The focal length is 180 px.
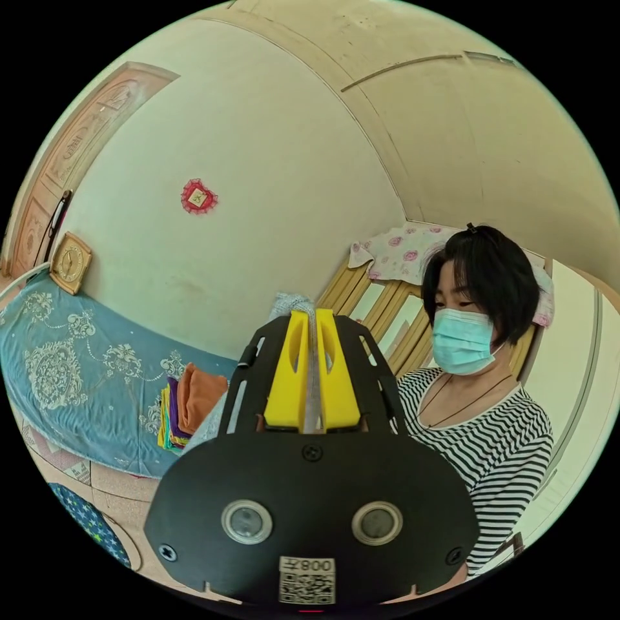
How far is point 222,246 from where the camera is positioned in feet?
4.435

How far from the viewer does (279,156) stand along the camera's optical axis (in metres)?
1.132

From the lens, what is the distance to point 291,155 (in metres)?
1.162

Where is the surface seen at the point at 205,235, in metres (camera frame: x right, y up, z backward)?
(-0.877, 0.639, -1.235)

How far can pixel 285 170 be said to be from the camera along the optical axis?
4.014 ft

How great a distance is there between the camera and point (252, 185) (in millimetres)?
1189

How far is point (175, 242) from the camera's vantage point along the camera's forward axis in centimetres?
113.0

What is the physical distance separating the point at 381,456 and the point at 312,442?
23 millimetres

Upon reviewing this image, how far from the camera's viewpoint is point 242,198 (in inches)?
47.88

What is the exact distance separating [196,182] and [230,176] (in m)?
0.272

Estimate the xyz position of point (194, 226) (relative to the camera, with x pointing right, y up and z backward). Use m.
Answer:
(-0.946, 0.694, -1.146)

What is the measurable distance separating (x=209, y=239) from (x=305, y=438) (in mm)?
1623

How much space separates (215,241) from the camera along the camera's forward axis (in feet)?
4.266

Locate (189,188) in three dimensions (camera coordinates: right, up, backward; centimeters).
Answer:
(-93.8, 94.5, -97.0)

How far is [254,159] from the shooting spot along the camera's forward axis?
3.510 ft

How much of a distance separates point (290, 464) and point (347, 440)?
2.0cm

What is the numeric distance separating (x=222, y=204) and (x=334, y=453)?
5.299 ft
